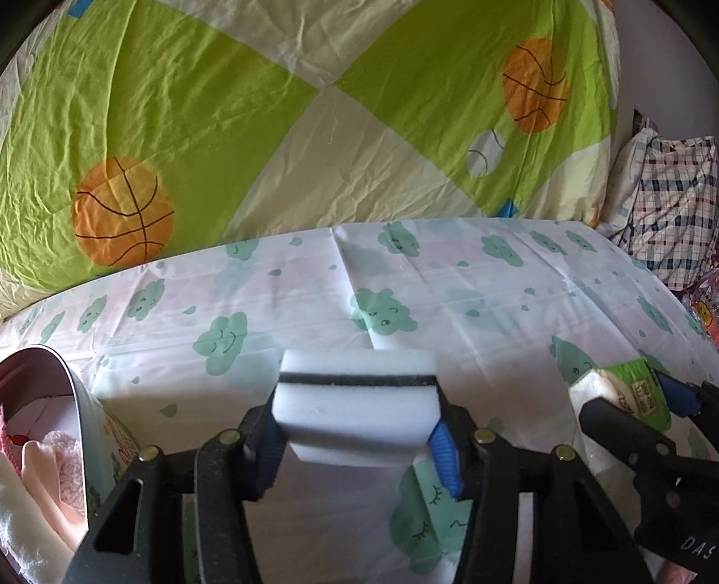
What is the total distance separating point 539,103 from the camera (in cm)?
27.4

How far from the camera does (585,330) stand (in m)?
0.196

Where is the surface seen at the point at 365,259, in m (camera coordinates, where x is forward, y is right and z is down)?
(0.279, 0.005, -0.032)

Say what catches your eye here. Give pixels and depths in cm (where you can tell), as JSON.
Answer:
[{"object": "round metal bin", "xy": [80, 410]}, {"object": "white sponge", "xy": [358, 396], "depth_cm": 8.4}, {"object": "cloud-print sheet", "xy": [481, 294], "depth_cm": 23.6}]

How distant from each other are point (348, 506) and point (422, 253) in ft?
0.794

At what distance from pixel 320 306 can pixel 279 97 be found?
20.3 cm

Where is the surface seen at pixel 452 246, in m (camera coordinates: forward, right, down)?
(0.305, 0.104, -0.052)

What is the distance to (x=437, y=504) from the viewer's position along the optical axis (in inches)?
4.17

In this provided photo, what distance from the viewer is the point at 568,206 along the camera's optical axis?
1.268ft

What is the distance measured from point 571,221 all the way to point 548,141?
0.164 meters

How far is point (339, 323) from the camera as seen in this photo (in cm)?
20.9

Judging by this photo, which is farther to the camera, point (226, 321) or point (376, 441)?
point (226, 321)

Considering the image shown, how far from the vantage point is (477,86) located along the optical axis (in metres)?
0.260

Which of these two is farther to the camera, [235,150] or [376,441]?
[235,150]

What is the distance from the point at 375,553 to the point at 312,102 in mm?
343

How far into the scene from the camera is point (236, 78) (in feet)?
0.620

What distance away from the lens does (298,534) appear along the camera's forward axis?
0.311 ft
